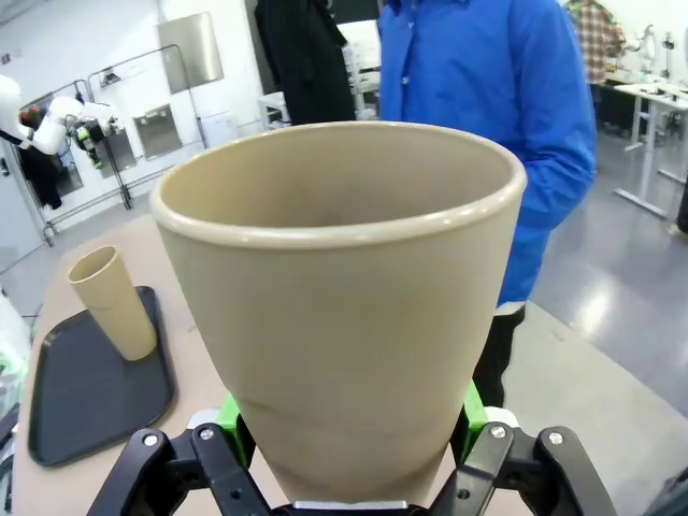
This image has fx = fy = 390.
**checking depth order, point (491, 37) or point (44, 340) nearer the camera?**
point (491, 37)

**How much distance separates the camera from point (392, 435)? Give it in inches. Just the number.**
3.3

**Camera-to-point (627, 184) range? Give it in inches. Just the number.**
103.2

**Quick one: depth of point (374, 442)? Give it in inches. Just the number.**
3.3

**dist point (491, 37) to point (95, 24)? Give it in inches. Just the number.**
163.0

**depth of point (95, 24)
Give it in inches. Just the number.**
107.8

